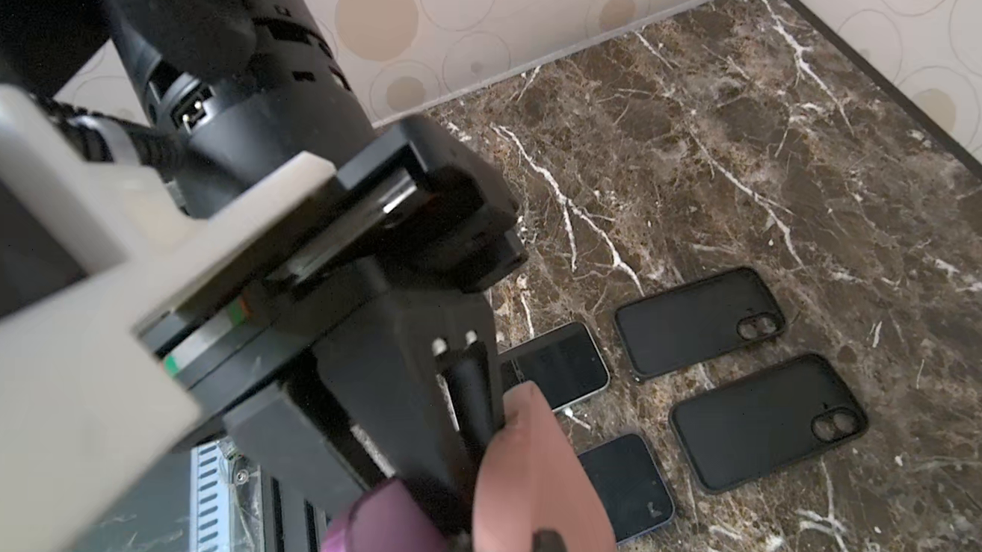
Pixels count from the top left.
Input: Would it be wrong to say the phone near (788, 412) is in the right half of the picture?
Output: No.
Input: Dragging the phone to the left in the image: away from the centre or toward the centre?
Output: Toward the centre.
